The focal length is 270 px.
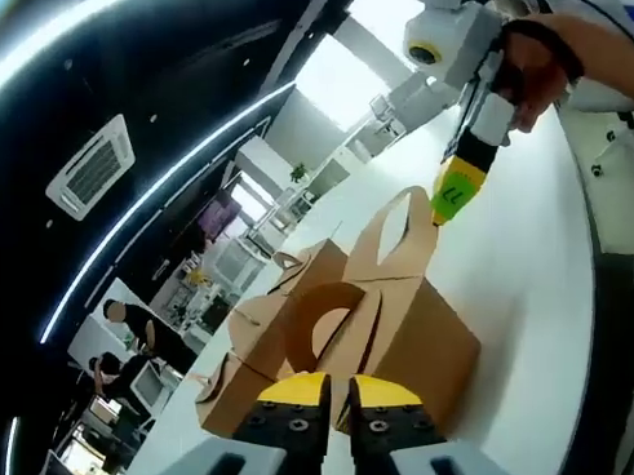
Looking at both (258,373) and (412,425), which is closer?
(412,425)

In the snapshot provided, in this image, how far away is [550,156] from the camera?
0.220m

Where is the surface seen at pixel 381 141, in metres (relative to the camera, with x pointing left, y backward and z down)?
(-1.131, -4.557, -1.726)

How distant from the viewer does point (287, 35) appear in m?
3.392

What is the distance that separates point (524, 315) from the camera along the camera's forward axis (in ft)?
0.478

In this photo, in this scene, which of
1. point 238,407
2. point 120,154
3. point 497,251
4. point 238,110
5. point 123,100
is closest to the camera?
point 497,251

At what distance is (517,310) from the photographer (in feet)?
0.508

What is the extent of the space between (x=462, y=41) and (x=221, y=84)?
12.886 ft

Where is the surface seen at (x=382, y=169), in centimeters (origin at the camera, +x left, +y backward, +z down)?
(-20.4, -81.8, -21.4)

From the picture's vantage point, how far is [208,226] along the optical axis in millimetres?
2996

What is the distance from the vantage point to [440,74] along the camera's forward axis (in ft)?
0.588

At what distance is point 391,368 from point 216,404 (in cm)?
22.7

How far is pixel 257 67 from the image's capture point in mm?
3663

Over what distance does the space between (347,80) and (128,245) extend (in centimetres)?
492.0

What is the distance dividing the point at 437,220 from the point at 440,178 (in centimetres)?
3.0

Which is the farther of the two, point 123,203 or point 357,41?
point 357,41

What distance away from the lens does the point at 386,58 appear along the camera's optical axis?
11.992 ft

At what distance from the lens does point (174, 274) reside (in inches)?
207.79

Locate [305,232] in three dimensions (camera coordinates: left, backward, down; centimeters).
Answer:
(4.3, -102.1, -1.7)

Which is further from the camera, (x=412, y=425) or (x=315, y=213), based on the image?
(x=315, y=213)

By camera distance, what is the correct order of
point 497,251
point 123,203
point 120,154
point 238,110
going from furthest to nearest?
point 238,110
point 123,203
point 120,154
point 497,251

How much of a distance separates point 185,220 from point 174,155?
2.349m

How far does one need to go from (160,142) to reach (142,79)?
1245 mm
